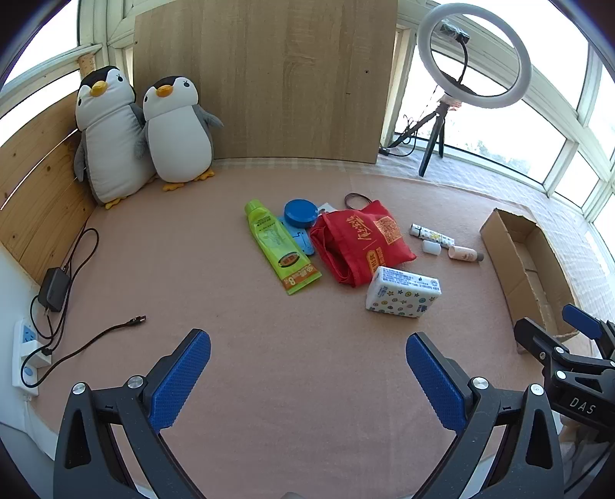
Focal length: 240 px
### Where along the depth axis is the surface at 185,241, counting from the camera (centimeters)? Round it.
32cm.

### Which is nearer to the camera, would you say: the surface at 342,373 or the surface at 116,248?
The surface at 342,373.

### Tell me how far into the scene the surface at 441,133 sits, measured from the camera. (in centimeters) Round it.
49cm.

